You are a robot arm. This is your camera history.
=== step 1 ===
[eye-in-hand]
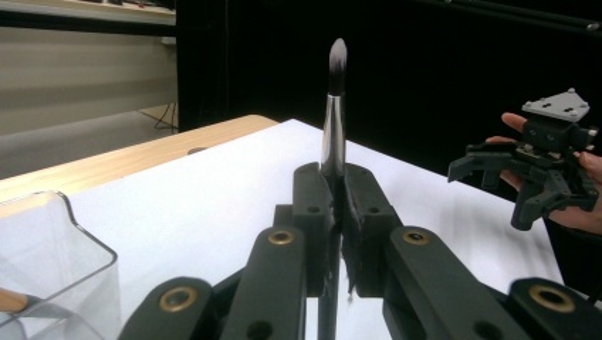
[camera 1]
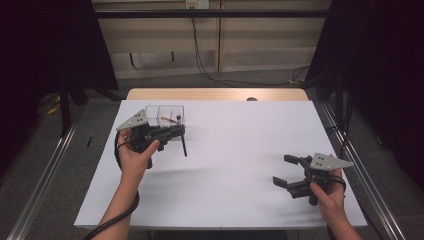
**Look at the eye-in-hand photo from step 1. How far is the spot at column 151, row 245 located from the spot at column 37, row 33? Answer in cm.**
136.9 cm

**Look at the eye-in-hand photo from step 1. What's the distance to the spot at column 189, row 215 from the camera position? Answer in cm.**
33.6 cm

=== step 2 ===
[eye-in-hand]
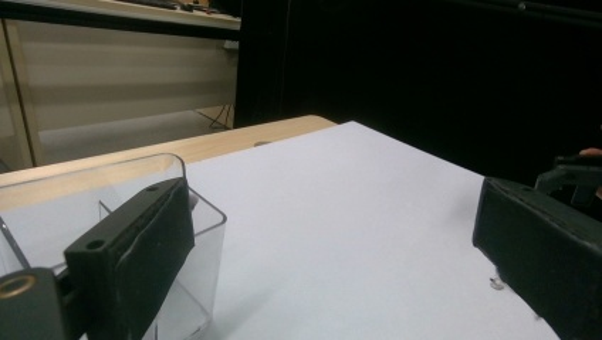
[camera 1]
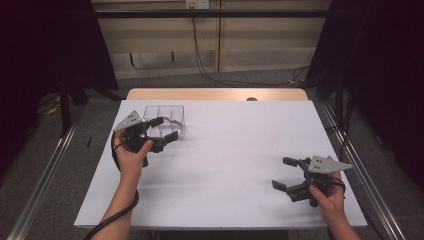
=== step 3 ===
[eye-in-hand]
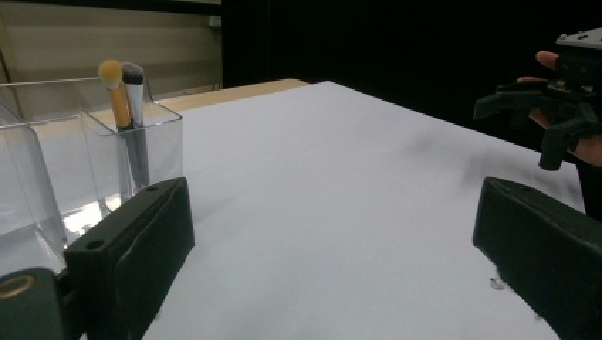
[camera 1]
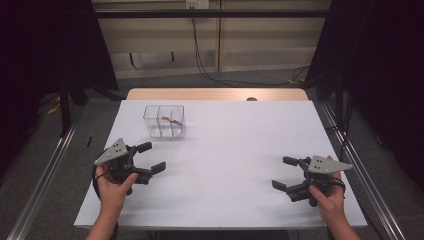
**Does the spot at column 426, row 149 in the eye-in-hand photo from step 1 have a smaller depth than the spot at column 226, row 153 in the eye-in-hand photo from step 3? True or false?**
false

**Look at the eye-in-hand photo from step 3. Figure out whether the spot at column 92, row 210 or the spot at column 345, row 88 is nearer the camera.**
the spot at column 92, row 210

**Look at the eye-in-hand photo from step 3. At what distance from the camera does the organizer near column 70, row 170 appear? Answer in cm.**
17.1 cm

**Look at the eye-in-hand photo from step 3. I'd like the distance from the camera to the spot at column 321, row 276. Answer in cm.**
22.8 cm

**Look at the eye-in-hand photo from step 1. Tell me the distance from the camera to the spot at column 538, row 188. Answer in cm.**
36.2 cm

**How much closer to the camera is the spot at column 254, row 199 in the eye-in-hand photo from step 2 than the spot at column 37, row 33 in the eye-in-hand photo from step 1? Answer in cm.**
81.8 cm

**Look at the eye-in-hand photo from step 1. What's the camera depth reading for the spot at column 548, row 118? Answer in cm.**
34.4 cm

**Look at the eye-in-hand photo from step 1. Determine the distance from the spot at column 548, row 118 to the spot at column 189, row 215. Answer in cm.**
41.5 cm

